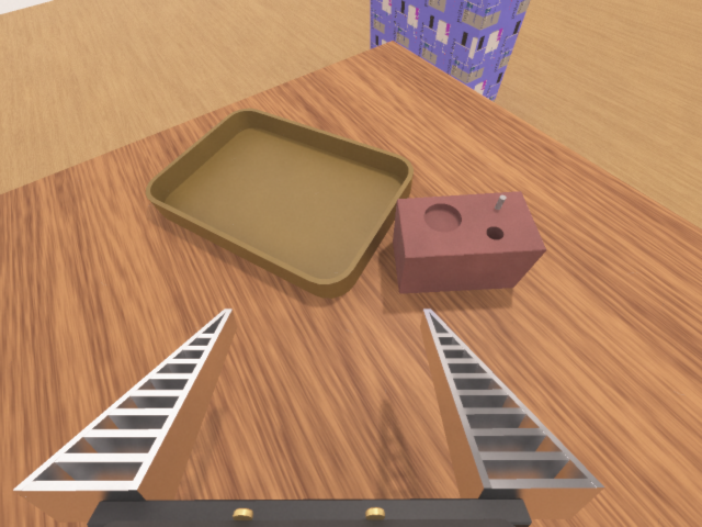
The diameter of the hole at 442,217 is 0.025 meters.
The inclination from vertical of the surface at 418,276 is 0°.
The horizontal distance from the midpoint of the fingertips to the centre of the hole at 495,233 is 0.124 meters.
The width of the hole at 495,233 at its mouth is 0.011 meters.
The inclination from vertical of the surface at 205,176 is 90°.
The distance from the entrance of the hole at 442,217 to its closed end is 0.006 meters.
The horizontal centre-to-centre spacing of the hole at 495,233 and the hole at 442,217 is 0.035 meters.
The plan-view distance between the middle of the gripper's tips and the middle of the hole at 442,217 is 0.109 meters.
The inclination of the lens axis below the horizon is 59°.
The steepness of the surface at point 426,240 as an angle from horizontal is 0°.
